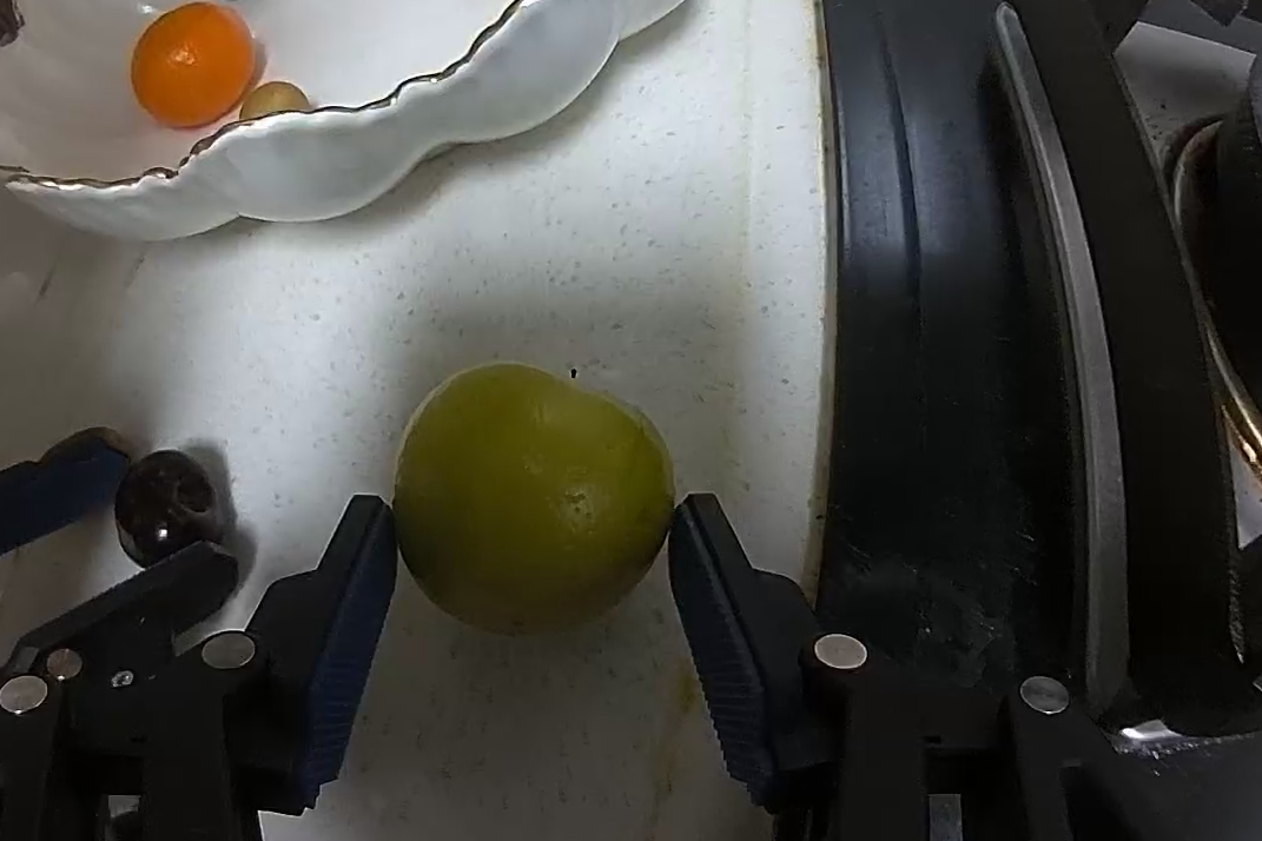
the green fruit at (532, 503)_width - 4 centimeters
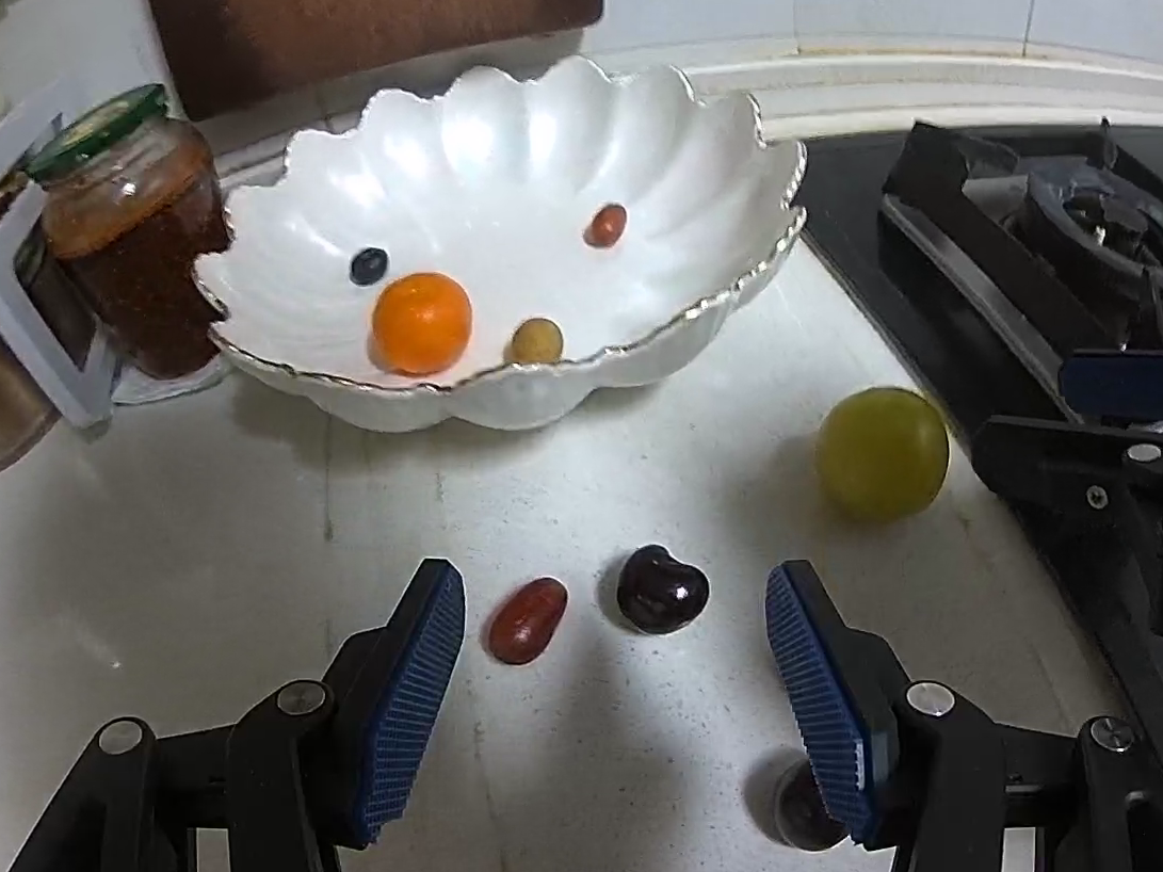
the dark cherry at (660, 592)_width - 3 centimeters
